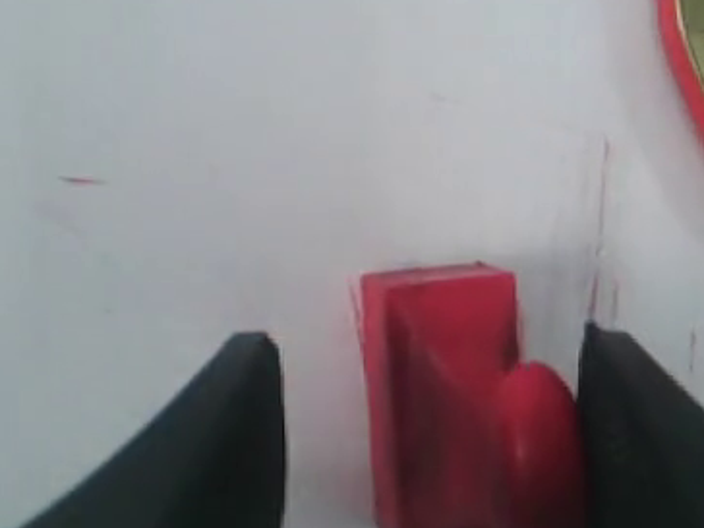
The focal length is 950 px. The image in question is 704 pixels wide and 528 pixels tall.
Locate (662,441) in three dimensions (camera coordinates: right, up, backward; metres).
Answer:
(0.029, -0.016, -0.089)

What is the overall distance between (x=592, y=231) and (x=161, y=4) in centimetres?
9.5

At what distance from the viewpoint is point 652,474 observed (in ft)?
0.291

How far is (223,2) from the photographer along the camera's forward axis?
14.8cm

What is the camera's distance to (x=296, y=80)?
0.155 meters

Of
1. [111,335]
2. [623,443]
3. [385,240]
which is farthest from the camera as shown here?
[385,240]

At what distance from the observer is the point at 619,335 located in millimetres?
115

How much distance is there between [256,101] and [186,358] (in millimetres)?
41

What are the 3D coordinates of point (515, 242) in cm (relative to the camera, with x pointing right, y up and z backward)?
(3.1, 0.4, -17.8)

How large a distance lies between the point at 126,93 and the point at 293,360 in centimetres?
4.9

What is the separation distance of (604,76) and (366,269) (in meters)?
0.068

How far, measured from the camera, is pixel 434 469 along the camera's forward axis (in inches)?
5.71

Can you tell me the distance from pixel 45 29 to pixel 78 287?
0.120 ft

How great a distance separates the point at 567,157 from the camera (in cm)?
18.4

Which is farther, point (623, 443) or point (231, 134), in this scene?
point (231, 134)

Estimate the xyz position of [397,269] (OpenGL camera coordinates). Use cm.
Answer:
(0.8, -0.1, -16.5)

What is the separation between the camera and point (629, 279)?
0.193 meters

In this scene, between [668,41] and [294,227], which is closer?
[294,227]

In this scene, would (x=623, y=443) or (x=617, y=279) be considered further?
(x=617, y=279)

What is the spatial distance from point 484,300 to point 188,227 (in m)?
0.047

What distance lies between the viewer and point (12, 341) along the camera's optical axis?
13.4 cm

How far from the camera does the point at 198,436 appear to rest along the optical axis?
92 millimetres

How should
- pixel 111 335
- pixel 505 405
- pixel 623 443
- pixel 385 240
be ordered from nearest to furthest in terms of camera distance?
pixel 623 443
pixel 505 405
pixel 111 335
pixel 385 240
